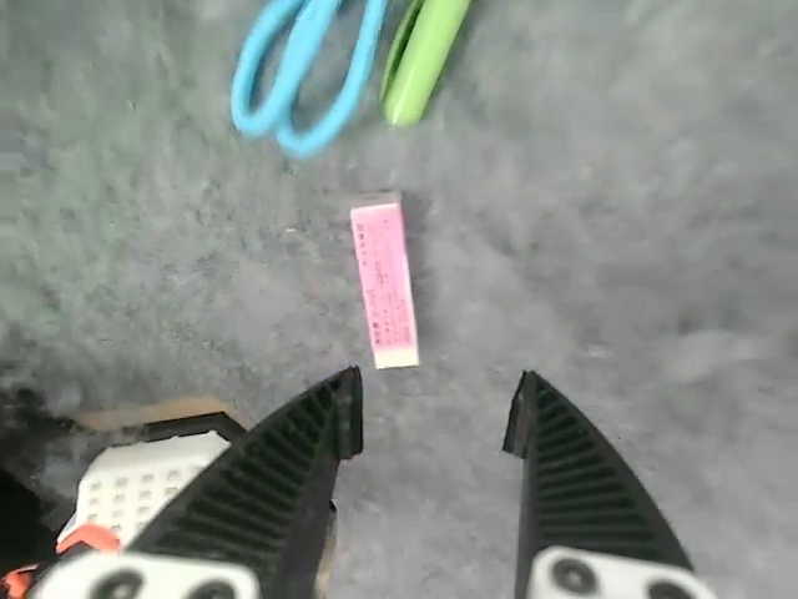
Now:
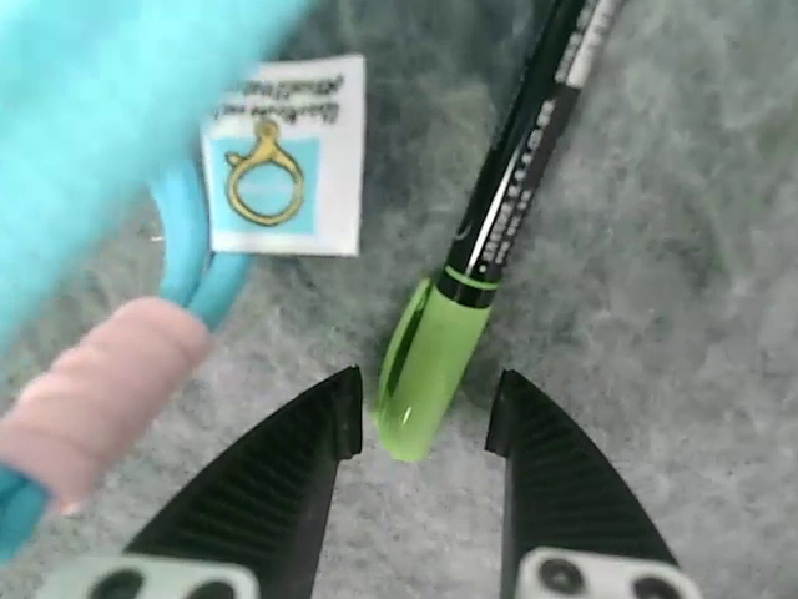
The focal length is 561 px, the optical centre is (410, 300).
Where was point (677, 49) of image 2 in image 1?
out of view
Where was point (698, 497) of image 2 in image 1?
[619, 205]
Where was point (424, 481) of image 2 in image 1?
[414, 169]
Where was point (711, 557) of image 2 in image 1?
[626, 267]
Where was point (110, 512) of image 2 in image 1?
[162, 179]
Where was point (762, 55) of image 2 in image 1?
out of view
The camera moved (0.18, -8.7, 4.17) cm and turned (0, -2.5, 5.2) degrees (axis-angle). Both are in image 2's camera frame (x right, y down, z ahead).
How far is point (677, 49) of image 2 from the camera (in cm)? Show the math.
Match in image 1: out of view, so can't triangulate
Depth ≈ 9.6 cm
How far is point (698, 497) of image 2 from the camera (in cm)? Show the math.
Match in image 1: (619, 205)
Lens distortion: small
Without the rotation = (619, 205) rotated by (0, 2.5, -5.2) degrees = (638, 183)
Parallax in y = 183 - 497 = -314 px
Pixels from centre = 183 - 300 = -117 px
Depth = (focal length · move down - pixels from centre · move ahead) / parallax = (561 · (-8.7) - (-117) · 4.17) / (-314) = (-4880.7 - (-487.89)) / (-314) = -4392.81 / (-314) = 14.0 cm
